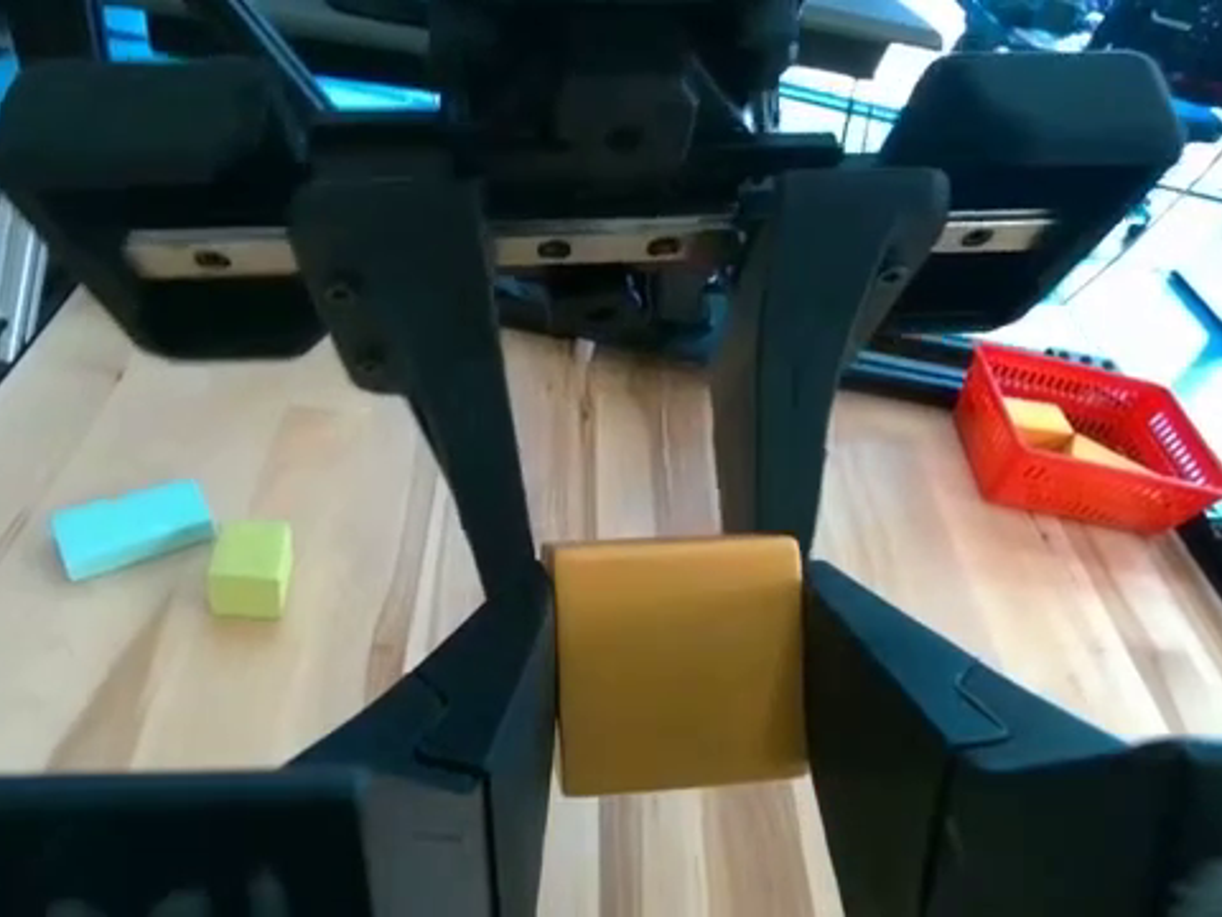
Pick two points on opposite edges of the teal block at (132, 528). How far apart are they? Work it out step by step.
Real size: about 3.2 cm
Opposite edges: (122, 494), (142, 560)
Apparent size = sqrt((142 - 122)^2 + (560 - 494)^2) = 69 px
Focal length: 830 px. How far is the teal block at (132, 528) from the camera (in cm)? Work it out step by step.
Distance from the camera = focal length * real size / apparent size = 830 * 3.2 / 69 = 38.5 cm
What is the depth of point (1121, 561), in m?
0.53
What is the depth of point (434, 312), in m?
0.13
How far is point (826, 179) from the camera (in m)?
0.14
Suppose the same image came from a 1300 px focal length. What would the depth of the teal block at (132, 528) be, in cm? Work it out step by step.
Distance from the camera = focal length * real size / apparent size = 1300 * 3.2 / 69 = 60.3 cm
